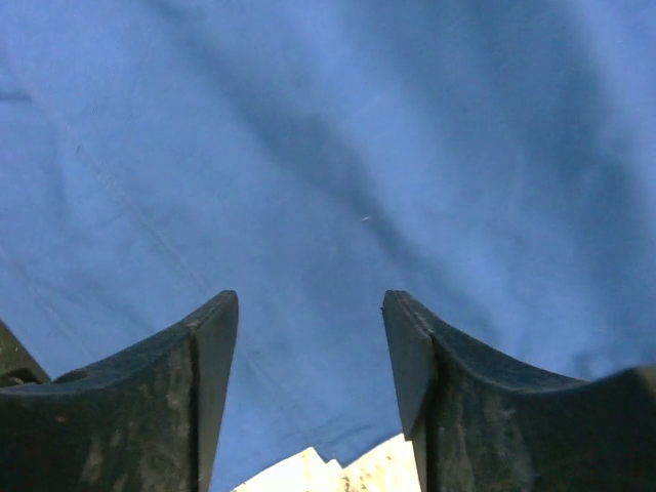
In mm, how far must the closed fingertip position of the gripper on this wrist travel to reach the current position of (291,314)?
86

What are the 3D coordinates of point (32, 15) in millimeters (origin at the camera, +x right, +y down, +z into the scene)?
(-138, -107, 185)

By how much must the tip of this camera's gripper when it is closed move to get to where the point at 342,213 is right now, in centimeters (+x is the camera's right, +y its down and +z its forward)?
(1.4, -3.7, 6.9)

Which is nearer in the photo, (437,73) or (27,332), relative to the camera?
(437,73)

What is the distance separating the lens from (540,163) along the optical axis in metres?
0.211

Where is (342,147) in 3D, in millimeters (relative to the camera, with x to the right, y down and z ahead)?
(7, -52, 208)

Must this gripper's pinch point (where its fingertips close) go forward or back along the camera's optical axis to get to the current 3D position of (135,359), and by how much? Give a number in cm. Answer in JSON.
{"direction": "back", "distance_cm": 6.5}

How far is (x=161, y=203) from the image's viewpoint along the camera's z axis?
21.1cm

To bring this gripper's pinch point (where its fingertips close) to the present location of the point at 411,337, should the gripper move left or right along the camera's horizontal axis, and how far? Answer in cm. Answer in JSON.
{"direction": "right", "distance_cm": 2.8}

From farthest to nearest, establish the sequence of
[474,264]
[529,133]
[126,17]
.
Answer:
[474,264] → [529,133] → [126,17]

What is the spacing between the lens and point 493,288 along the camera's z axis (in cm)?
23.3

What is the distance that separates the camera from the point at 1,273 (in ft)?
0.716

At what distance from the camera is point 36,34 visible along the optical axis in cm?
18.5

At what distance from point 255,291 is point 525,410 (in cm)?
19.1

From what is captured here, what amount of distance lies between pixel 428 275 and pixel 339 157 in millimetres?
83

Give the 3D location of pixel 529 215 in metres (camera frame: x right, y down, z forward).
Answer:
(0.109, -0.018, 0.220)

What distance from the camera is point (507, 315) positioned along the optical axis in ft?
0.783

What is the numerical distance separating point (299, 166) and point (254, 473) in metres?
0.200

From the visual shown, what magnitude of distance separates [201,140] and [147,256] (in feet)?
0.230

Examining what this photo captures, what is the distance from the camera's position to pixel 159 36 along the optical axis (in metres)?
0.188

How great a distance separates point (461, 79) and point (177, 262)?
0.176 metres

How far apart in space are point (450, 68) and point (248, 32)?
0.326 ft

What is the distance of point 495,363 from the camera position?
80mm

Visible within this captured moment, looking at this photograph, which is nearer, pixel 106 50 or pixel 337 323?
pixel 106 50

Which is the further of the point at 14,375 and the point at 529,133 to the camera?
the point at 14,375

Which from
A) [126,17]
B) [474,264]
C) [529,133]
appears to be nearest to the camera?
[126,17]

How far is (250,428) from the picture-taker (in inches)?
9.97
